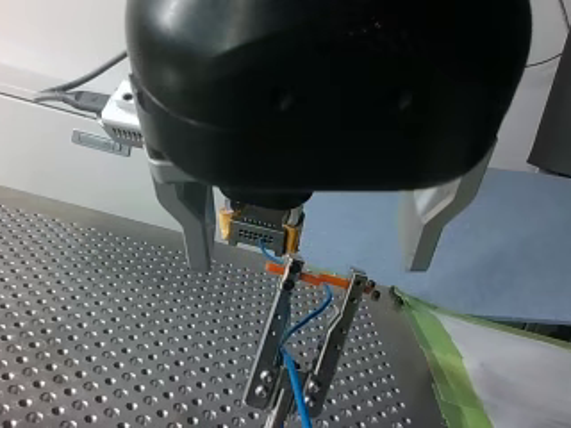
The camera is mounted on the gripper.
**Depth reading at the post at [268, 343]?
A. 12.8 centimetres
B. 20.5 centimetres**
B

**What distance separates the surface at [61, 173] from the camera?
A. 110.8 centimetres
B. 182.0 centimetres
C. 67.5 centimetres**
A

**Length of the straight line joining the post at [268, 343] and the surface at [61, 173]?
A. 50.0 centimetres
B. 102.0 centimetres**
B

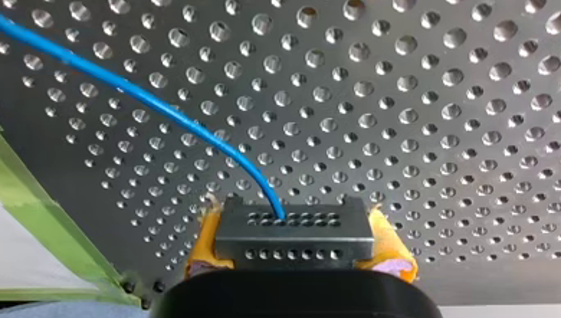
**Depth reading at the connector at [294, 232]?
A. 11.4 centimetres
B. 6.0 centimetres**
A

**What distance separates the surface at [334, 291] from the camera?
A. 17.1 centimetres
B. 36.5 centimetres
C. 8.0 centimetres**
C

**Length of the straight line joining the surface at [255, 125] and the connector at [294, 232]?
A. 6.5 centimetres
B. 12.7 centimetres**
B

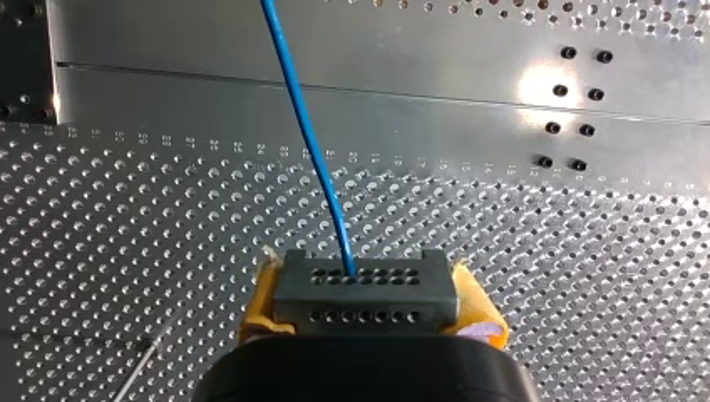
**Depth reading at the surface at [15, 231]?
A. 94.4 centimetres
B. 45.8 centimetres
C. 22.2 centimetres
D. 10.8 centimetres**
B

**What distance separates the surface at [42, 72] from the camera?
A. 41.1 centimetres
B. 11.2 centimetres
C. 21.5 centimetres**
A

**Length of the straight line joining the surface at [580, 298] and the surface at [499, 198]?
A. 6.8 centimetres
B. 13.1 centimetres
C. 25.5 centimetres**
B

